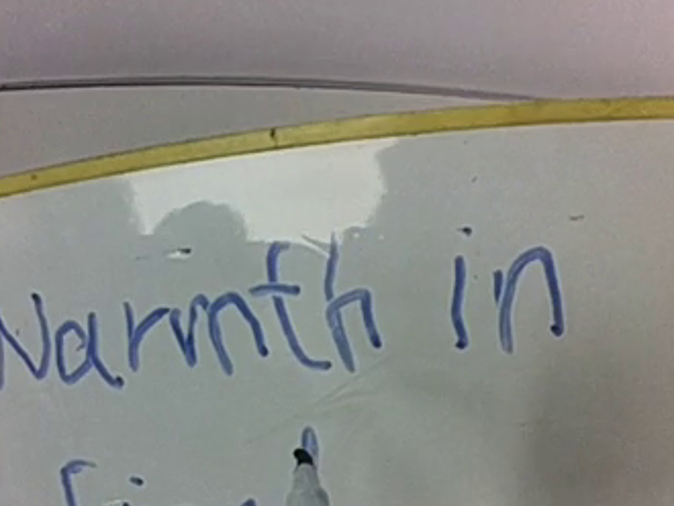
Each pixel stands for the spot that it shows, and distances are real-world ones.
the point at x=530, y=351 ↔ the point at x=450, y=356 distance: 21 millimeters.
which nearer the point at x=609, y=1 vs the point at x=530, y=351: The point at x=530, y=351.
farther from viewpoint the point at x=335, y=345 vs the point at x=162, y=100: The point at x=162, y=100.
